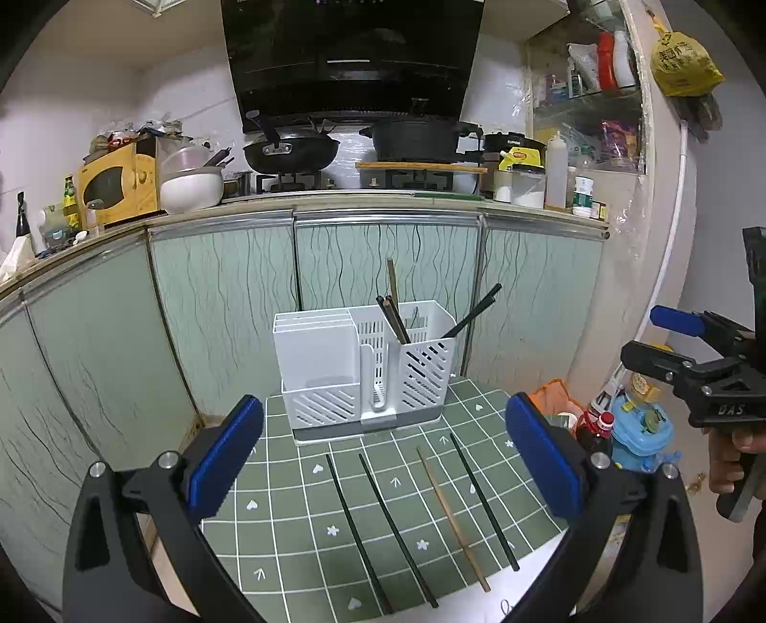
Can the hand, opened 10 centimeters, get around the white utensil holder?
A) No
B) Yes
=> A
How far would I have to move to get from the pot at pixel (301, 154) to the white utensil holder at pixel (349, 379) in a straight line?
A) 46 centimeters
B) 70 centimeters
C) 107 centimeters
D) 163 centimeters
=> B
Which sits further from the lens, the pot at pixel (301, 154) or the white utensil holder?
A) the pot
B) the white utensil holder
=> A
